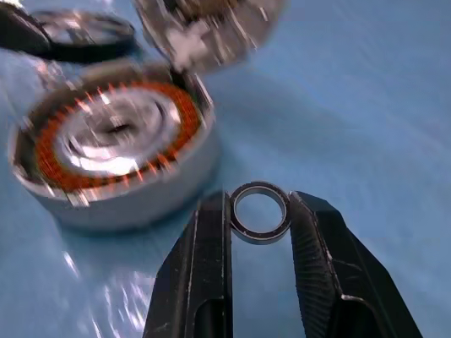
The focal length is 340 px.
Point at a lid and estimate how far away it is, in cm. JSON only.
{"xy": [205, 15], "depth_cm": 16.4}
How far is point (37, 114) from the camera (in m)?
0.175
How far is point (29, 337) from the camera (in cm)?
13.1
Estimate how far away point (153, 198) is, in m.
0.142
